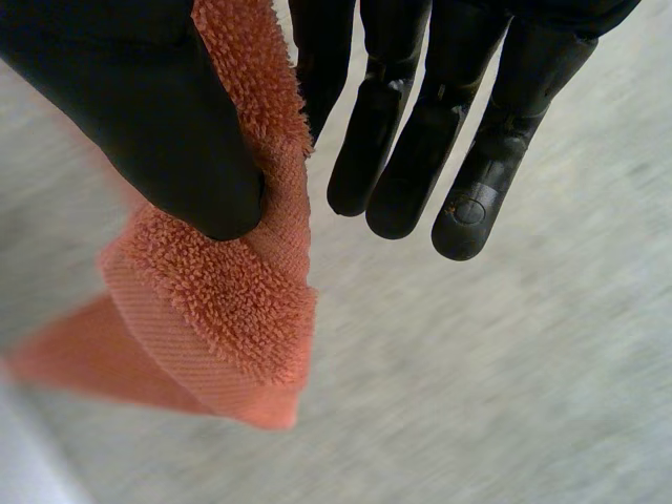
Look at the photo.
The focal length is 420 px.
The distance from the camera to the spot at pixel x=520, y=439 is 20.4 in.
Measured point to point, the spot at pixel x=616, y=368 and the spot at pixel x=161, y=443 are 23.2 in apart.
The estimated depth of the spot at pixel x=431, y=317 from the camera is 21.2 in.
The distance from the spot at pixel x=420, y=263 to the spot at pixel x=21, y=221 is 20.8 in.
